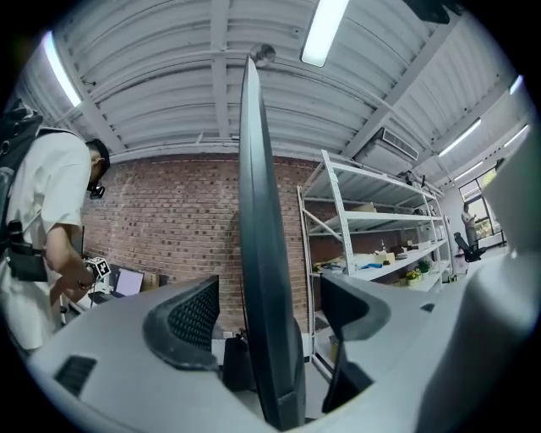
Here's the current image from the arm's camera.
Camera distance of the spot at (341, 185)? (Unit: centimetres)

Somewhere near 120.2 cm.

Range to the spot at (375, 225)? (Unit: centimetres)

About 120.8 cm.

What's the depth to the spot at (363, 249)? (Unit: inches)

55.7 in.

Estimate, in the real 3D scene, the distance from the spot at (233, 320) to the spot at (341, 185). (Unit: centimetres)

Around 169.0 cm, point to point.

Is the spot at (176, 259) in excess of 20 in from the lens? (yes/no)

yes

